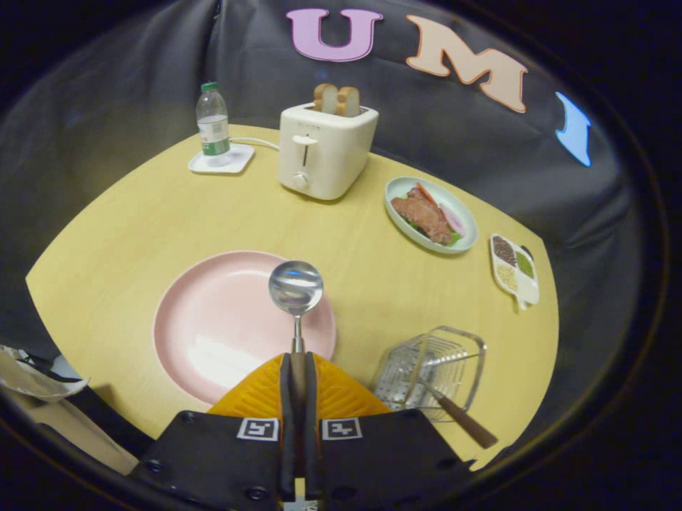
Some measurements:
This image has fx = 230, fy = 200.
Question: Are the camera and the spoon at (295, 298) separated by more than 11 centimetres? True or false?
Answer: True.

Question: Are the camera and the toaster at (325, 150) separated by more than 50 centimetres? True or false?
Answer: False.

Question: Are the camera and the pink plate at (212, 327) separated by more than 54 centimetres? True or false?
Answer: False.

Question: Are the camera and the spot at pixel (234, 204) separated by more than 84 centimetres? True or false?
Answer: False.

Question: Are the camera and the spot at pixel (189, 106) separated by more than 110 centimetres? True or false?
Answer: False.

